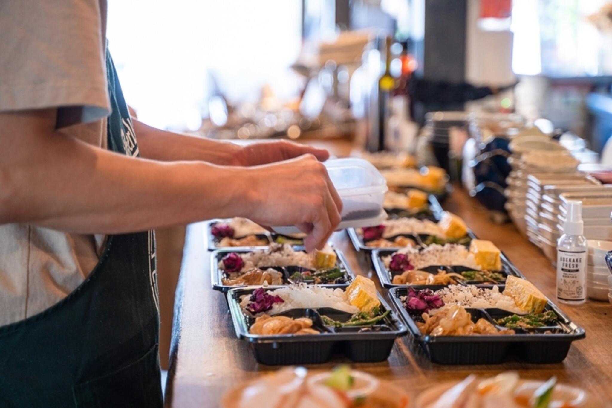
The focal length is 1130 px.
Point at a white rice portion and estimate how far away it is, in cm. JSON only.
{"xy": [307, 299], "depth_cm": 149.4}
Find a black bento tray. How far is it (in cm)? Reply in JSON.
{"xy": [494, 344], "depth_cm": 138.0}
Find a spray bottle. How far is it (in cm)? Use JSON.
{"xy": [571, 257], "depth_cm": 156.5}
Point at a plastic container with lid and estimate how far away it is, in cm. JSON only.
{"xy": [354, 193], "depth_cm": 172.8}
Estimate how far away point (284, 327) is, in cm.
140.0
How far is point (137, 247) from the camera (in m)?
1.434
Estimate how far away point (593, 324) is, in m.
1.528
